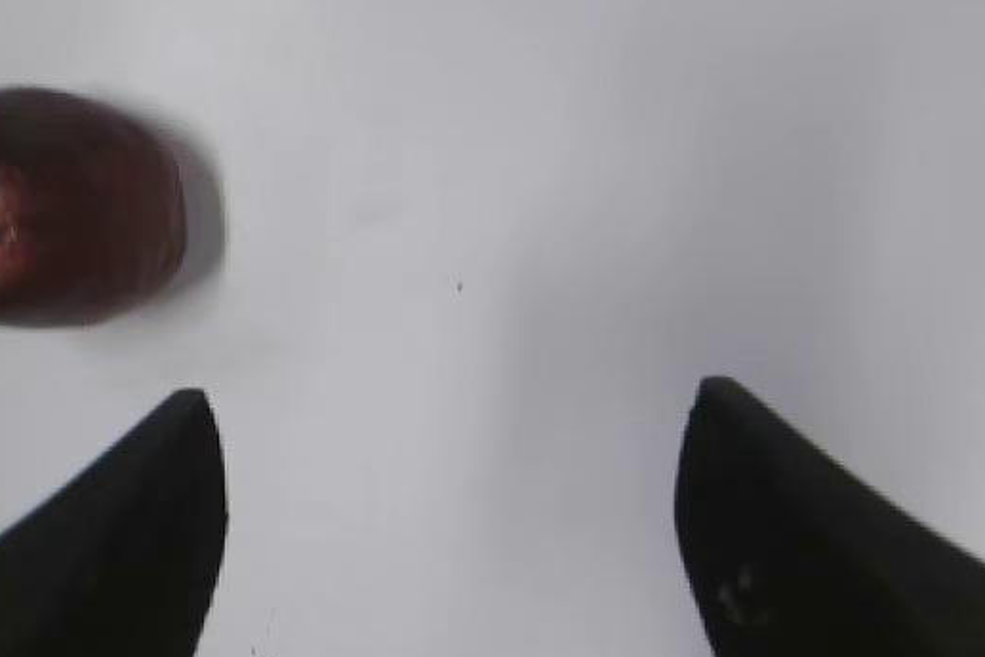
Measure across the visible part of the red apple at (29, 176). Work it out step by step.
Real span: about 7.0 cm
Edge pixels: (29, 88), (29, 324)
Span in the image = 324 - 88 = 236 px
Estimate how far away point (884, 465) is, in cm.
32.0
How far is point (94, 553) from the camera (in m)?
0.082
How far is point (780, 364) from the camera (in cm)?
31.5
